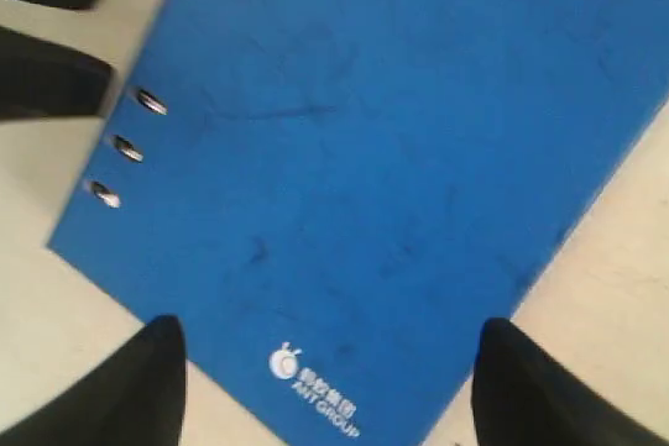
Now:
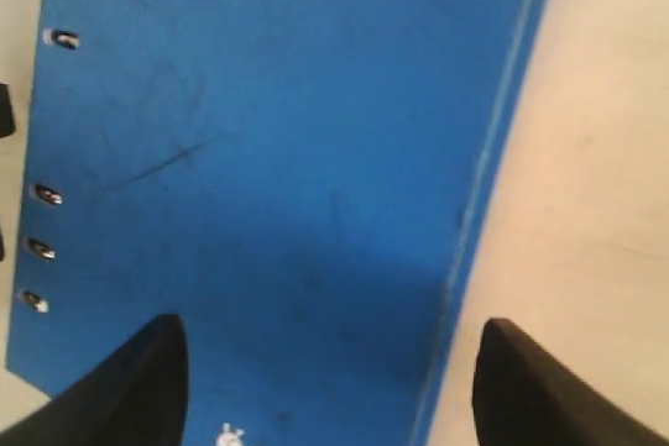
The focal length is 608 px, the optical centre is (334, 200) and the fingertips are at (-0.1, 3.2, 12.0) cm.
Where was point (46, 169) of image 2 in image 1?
[156, 77]
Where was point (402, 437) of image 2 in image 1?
[446, 389]
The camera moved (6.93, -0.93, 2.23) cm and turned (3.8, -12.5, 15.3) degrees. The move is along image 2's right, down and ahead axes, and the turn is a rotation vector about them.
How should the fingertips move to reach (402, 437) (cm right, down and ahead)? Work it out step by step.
Match in image 1: (446, 389)
Lens distortion: small
With the camera's turn undone = (446, 389) rotated by (-3.8, 12.5, -15.3) degrees = (652, 392)
Shift in x = 652 - 402 = 250 px
Pixels from centre = 652 - 334 = 318 px
Depth = (focal length * move right - pixels from centre * move ahead) / shift = (608 * 6.93 - 318 * 2.23) / 250 = (4213.44 - 709.14) / 250 = 3504.3 / 250 = 14.0 cm
Right of the camera = (x - centre x) * depth / focal length = (402 - 334) * 14.0 / 608 = 1.6 cm
Down from the camera = (y - centre y) * depth / focal length = (437 - 200) * 14.0 / 608 = 5.5 cm
From the fingertips = (right, down, depth) - fingertips = (1.6, 5.5, 14.0) - (-0.1, 3.2, 12.0) = (1.7, 2.3, 2.0) cm
Between the fingers? no
